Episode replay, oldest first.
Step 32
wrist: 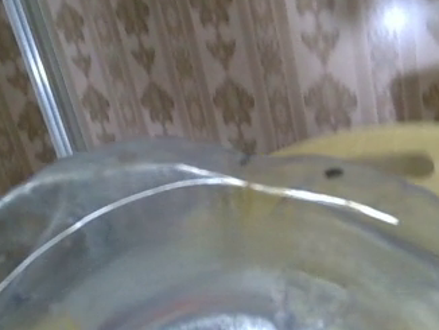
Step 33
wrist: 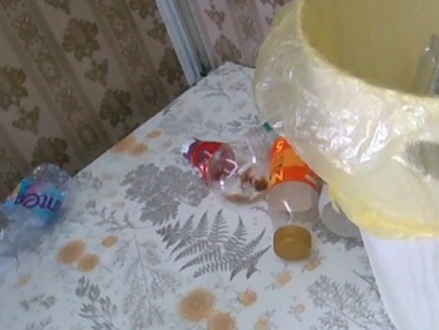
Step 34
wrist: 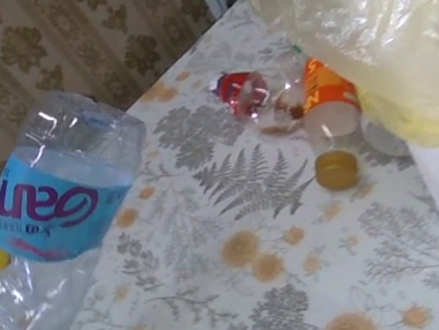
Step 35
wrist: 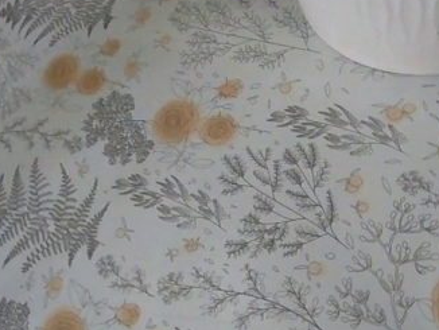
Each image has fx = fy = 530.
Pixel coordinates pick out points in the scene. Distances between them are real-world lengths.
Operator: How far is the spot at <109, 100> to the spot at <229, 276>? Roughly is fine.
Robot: Around 204 millimeters.
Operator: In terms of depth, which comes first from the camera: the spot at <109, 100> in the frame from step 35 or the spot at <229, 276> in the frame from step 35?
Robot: The spot at <229, 276> in the frame from step 35.
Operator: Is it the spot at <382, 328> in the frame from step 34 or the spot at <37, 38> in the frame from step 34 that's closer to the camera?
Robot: The spot at <382, 328> in the frame from step 34.
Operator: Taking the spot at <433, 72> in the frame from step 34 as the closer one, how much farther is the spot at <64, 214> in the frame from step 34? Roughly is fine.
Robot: Around 55 millimeters.
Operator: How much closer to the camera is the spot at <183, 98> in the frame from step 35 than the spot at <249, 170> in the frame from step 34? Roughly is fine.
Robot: 135 millimeters.
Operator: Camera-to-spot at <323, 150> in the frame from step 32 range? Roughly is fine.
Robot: Around 501 millimeters.
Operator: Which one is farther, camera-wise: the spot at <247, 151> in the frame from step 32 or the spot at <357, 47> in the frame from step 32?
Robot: The spot at <247, 151> in the frame from step 32.
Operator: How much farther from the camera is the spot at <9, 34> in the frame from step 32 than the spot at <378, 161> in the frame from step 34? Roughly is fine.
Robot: 324 millimeters.
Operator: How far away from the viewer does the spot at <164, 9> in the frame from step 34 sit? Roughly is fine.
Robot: Around 877 millimeters.
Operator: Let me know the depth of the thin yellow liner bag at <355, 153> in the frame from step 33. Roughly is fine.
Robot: Around 280 millimeters.
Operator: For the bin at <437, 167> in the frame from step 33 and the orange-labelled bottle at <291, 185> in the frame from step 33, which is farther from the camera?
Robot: The orange-labelled bottle.
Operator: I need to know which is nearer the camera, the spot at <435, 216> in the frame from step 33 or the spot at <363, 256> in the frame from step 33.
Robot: The spot at <435, 216> in the frame from step 33.
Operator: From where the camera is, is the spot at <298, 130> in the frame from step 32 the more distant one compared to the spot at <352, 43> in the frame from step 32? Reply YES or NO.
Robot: YES.
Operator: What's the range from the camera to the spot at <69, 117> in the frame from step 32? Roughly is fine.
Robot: Around 909 millimeters.
